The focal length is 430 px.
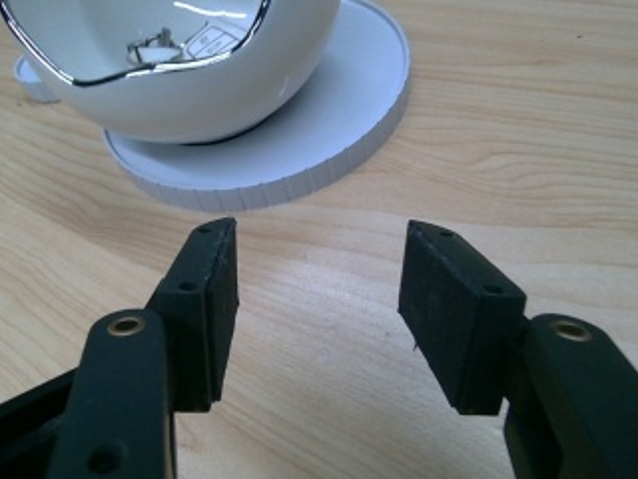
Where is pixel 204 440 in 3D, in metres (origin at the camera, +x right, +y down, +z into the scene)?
(-0.039, 0.068, 0.144)

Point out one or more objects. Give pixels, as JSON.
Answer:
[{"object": "bowl", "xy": [182, 60]}]

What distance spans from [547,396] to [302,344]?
10.3 centimetres

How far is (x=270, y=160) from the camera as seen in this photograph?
0.192 meters

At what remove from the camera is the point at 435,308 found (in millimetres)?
91

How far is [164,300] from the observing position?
0.239 feet

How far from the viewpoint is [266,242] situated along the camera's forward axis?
0.185m

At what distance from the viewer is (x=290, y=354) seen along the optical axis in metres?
0.157

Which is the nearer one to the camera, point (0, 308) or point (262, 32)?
point (262, 32)

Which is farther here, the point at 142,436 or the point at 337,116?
the point at 337,116

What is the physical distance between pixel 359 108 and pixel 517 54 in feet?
0.310

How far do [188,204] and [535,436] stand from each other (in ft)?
0.544

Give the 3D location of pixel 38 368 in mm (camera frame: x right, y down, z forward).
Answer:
(-113, 52, 166)

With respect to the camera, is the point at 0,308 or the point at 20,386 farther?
the point at 0,308

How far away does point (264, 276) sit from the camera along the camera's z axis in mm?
176

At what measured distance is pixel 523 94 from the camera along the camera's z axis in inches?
8.43

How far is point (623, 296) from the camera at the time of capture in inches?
6.09

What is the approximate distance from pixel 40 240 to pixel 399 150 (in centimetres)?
17.9
